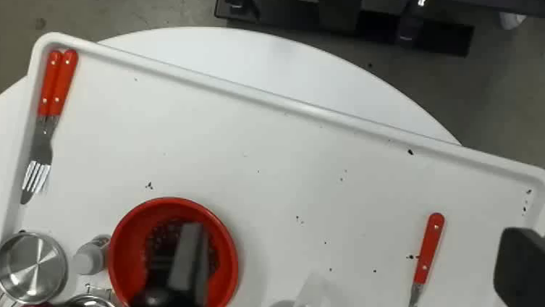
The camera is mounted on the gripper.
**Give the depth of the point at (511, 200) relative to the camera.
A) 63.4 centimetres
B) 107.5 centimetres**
A

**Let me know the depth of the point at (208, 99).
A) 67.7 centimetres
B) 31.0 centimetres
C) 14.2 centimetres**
A

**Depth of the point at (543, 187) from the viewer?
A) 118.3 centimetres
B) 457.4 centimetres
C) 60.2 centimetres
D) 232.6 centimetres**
C

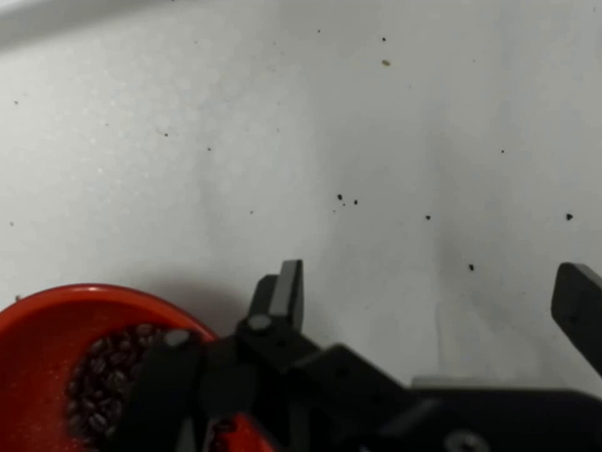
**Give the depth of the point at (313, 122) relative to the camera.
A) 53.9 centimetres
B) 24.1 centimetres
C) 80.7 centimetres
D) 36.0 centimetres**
B

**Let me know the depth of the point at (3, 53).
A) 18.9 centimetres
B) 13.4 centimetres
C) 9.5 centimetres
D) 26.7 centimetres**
D

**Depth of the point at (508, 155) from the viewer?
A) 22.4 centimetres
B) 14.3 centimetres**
A

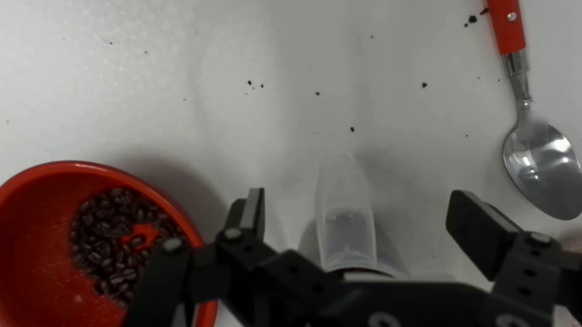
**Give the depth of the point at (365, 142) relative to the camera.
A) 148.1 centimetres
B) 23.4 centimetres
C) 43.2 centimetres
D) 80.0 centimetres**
B

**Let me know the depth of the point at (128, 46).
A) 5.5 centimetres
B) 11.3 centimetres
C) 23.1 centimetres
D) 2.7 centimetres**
C

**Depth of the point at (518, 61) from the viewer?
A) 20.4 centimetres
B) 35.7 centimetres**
A

